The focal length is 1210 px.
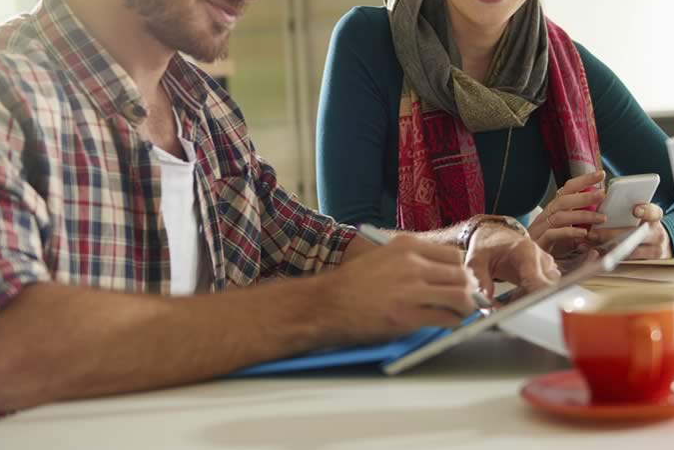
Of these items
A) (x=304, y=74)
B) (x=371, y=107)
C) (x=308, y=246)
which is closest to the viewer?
(x=308, y=246)

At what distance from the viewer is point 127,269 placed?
129cm

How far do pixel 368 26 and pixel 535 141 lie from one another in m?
0.37

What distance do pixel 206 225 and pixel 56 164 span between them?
0.88ft

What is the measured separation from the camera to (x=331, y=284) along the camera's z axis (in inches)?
40.6

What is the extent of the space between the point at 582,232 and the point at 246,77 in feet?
15.4

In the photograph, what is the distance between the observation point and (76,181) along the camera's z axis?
1.23m

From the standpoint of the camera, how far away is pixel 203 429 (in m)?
0.86

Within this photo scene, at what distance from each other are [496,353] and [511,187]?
1.18 meters

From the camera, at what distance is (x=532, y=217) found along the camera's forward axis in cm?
238

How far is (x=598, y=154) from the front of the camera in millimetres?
2184

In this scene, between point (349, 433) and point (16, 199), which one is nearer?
point (349, 433)

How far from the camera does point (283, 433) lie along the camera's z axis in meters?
0.84

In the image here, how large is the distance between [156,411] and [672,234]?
1150 millimetres

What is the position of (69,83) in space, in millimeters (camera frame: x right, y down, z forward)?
(-282, -149, 1285)

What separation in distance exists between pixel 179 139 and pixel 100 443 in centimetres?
65

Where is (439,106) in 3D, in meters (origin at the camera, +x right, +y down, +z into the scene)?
(0.18, -0.21, 2.10)

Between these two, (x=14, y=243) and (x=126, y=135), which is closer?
(x=14, y=243)

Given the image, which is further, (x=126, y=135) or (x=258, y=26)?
(x=258, y=26)

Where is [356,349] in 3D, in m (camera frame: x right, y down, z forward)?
(0.02, 0.11, 1.05)

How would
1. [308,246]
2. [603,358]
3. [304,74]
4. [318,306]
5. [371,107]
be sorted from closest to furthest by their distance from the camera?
[603,358]
[318,306]
[308,246]
[371,107]
[304,74]

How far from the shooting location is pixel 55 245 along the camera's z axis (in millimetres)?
1193

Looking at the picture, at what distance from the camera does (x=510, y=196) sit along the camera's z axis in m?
2.21
